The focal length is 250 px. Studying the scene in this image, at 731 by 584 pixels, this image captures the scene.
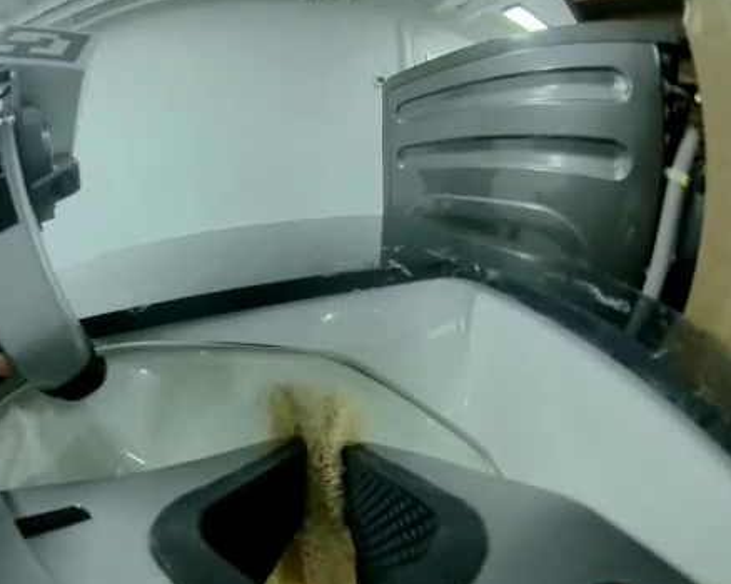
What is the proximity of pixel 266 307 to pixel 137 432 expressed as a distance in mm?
107

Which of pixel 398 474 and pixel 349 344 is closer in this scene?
pixel 398 474

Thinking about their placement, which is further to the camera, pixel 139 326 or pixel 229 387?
pixel 229 387

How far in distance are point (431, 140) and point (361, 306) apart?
431 millimetres

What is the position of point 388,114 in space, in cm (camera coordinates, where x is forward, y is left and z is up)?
(51.1, -5.9, 39.0)

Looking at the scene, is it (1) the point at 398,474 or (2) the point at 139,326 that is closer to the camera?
(1) the point at 398,474

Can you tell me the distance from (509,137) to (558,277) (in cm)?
29.3

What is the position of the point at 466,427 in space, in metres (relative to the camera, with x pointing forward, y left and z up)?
(0.168, -0.077, -0.098)

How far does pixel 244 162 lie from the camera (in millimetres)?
420

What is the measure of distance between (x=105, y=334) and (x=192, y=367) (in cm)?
5.3

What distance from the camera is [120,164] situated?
302mm

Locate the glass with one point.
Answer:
(204,399)

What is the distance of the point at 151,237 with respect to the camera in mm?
363

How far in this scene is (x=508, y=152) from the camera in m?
0.343

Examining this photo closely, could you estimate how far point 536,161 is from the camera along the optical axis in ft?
1.027

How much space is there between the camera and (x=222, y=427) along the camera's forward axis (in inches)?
4.55

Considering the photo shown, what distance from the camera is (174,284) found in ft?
0.424

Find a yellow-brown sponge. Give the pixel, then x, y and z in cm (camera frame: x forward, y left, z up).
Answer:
(317, 474), at (8.7, 1.8, -7.5)

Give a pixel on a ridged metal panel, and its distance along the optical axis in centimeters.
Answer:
(529,149), 31.5 centimeters

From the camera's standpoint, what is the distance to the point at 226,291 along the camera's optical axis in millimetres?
118
